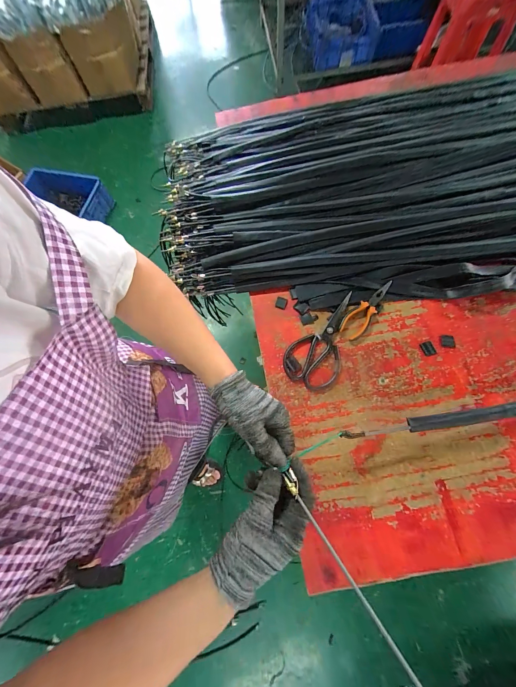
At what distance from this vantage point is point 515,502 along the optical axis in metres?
0.460

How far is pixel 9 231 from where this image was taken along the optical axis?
180 millimetres

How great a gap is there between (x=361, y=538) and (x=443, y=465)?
0.197m

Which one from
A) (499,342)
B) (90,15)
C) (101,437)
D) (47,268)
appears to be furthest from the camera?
(90,15)

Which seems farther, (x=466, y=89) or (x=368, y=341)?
(x=466, y=89)

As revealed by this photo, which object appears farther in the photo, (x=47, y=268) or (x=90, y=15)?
(x=90, y=15)

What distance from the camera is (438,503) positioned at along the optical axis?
46.7 centimetres

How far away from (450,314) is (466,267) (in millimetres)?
115

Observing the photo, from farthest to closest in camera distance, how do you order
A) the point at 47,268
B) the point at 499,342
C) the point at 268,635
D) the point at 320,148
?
the point at 268,635, the point at 320,148, the point at 499,342, the point at 47,268

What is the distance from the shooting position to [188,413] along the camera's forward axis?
1.671ft

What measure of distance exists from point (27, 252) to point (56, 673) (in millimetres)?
353

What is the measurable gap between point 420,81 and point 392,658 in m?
2.078

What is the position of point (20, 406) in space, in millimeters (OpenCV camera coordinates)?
(-168, 45, 190)

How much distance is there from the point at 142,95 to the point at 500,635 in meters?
3.492

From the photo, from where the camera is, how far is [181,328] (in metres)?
0.311

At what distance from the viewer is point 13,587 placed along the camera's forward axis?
0.193 metres

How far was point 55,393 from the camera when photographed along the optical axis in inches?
8.46

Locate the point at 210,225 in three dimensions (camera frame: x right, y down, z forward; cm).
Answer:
(-11.2, -27.9, 63.4)

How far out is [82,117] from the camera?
6.552 feet

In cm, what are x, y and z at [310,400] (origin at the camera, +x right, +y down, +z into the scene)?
(10.6, 11.3, 53.4)

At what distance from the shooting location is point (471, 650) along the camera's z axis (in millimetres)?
961

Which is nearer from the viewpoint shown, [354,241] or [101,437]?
[101,437]

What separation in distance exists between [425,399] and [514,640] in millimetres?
1175
